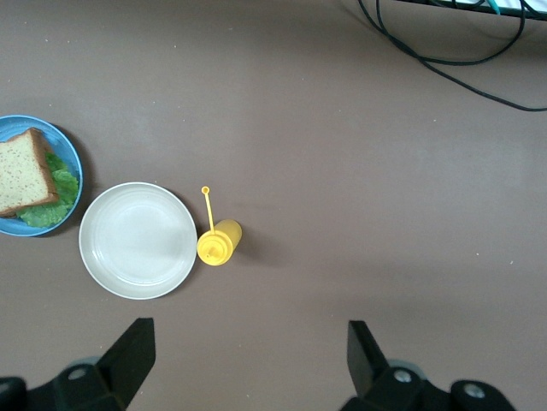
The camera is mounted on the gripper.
Q1. How much do the fingers need to go left or right to get in line with the yellow bottle at (217, 244)? In centimeters, please. Leave out the unit. Count right as positive.
A1. -6.2

Q2. How far is it, along the gripper's heading, from the fingertips to the yellow bottle at (217, 244)? In centimeters, please. Leave out the unit.
A2. 26.6

